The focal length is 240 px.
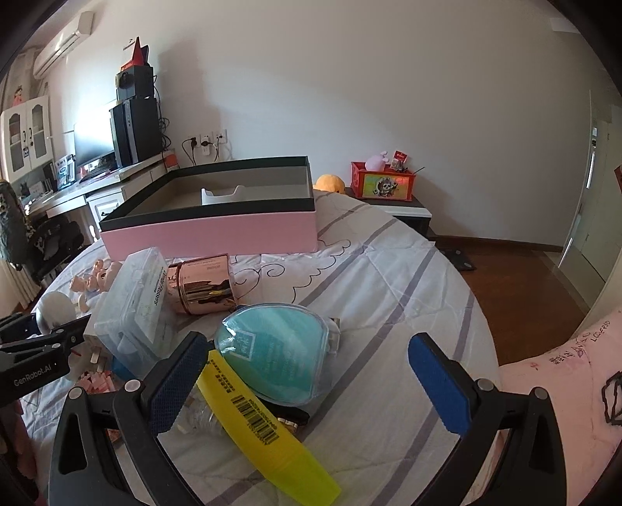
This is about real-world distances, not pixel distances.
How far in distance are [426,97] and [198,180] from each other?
1.395m

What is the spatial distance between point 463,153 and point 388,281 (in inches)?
62.96

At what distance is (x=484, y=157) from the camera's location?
3.974 feet

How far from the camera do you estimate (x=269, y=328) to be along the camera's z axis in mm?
115

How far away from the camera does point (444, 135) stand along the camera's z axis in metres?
1.164

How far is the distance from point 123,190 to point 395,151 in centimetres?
148.5

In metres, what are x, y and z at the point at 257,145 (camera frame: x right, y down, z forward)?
(-0.281, -0.698, 1.238)

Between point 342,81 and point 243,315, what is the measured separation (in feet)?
4.583

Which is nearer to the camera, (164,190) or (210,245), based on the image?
(210,245)

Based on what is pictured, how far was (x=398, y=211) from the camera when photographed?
1.122 metres

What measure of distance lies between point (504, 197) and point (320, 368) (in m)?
2.111

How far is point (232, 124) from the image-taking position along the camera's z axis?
115.6cm

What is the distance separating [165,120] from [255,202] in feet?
4.789

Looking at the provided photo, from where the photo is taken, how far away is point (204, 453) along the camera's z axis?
94 millimetres

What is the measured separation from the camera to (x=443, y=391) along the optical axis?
0.226ft

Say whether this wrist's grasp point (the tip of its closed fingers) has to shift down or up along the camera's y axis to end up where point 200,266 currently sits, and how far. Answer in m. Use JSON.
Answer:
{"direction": "up", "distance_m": 0.037}

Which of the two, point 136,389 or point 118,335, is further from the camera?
point 118,335

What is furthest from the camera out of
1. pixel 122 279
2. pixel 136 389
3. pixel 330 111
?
pixel 330 111

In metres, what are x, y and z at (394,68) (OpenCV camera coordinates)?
(0.503, -1.129, 0.949)

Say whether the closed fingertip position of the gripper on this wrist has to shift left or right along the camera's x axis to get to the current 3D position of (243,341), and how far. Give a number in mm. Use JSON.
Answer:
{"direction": "left", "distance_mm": 33}

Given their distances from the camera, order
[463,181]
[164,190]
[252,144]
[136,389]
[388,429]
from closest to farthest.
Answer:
[136,389]
[388,429]
[164,190]
[252,144]
[463,181]

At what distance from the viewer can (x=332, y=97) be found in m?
1.081

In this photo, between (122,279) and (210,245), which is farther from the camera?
(210,245)

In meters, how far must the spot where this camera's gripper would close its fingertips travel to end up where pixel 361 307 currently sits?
0.070

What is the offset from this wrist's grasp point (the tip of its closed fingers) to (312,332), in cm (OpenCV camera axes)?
(0.2, -0.6, -2.0)

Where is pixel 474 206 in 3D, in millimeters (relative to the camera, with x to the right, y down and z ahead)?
(1264, -455, 1438)

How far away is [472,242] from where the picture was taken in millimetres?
1609
